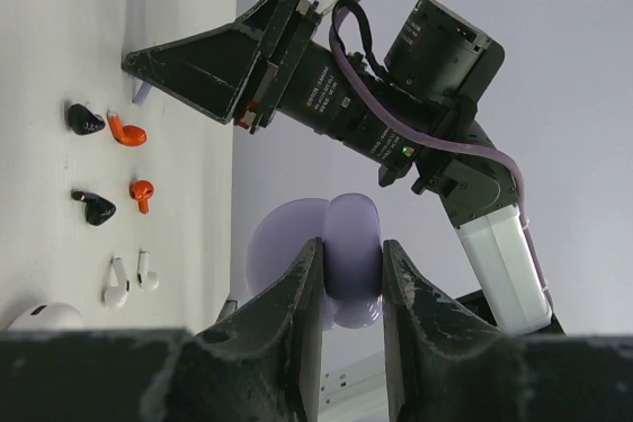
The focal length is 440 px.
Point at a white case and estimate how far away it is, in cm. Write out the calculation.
Position in the image: (43, 315)
Edge pixels: (18, 316), (81, 316)
Apparent size = 81 - 18 = 63 px
True size ~ 2.7 cm
Depth = focal length * true size / apparent size = 440 * 2.7 / 63 = 18.9 cm
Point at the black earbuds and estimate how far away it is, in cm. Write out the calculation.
Position in the image: (85, 119)
Edge pixels: (77, 134), (91, 111)
Apparent size = sqrt((91 - 77)**2 + (134 - 111)**2) = 27 px
True size ~ 1.4 cm
Depth = focal length * true size / apparent size = 440 * 1.4 / 27 = 22.8 cm
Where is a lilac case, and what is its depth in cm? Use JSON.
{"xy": [353, 214], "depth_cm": 14.4}
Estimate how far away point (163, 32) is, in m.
0.369
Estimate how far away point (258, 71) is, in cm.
28.7
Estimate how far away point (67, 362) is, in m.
0.032
